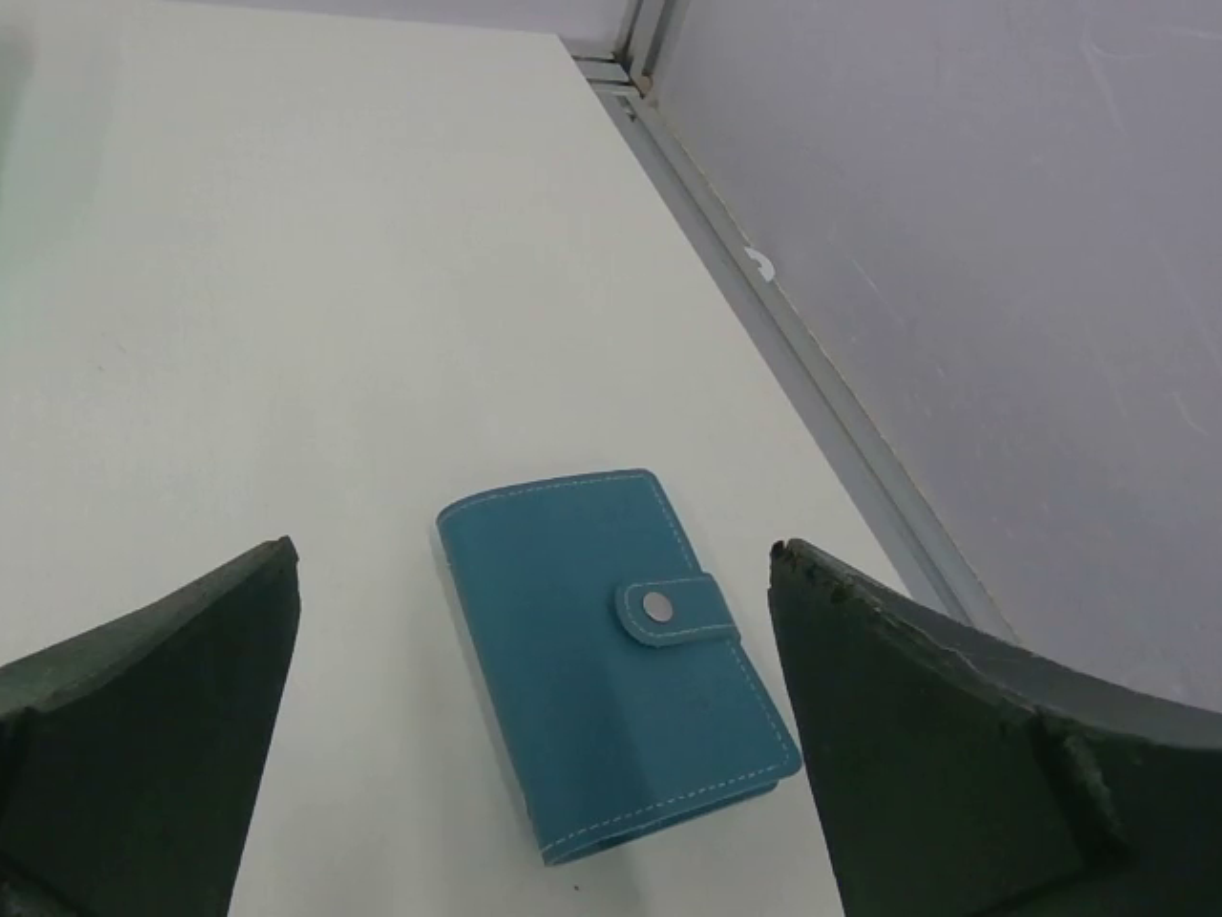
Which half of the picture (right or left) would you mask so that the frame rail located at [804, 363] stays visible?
left
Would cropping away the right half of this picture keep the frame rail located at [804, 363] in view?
no
